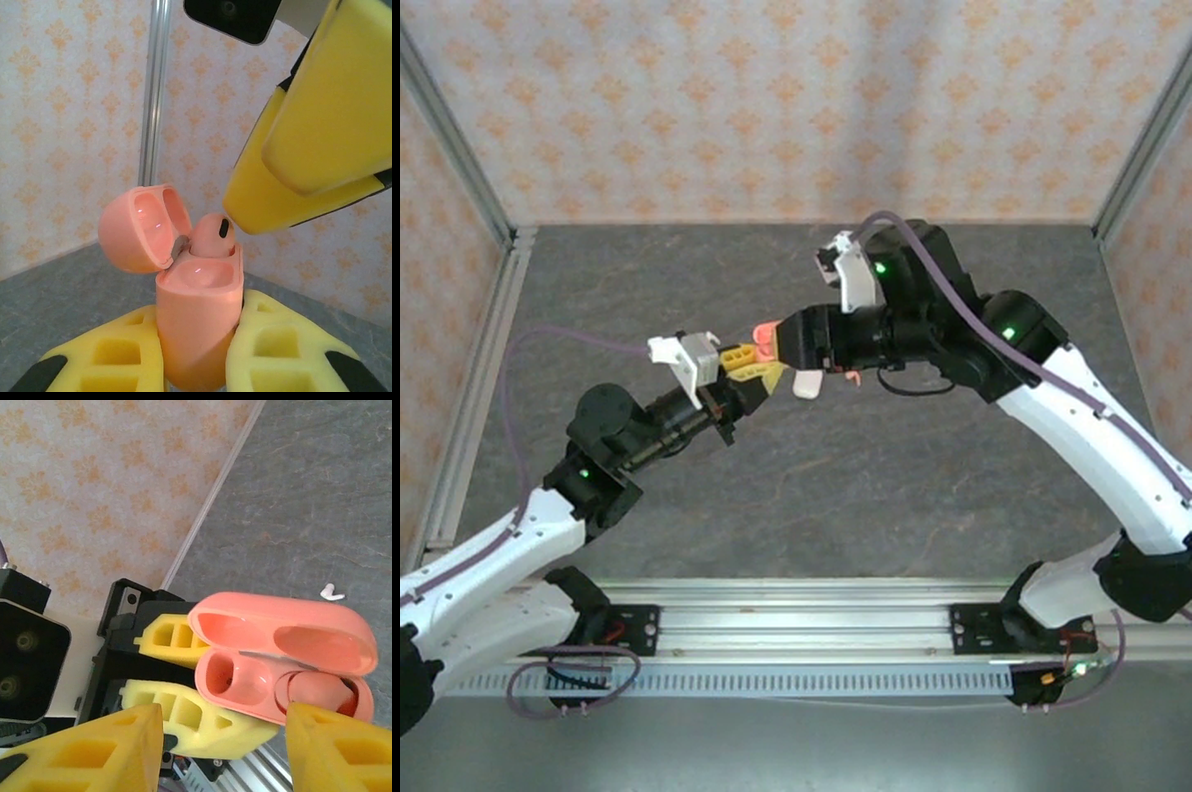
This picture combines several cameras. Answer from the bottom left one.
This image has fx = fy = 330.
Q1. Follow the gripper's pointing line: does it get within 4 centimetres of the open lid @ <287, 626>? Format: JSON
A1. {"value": true}

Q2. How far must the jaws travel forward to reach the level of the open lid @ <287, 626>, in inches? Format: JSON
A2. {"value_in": 0.5}

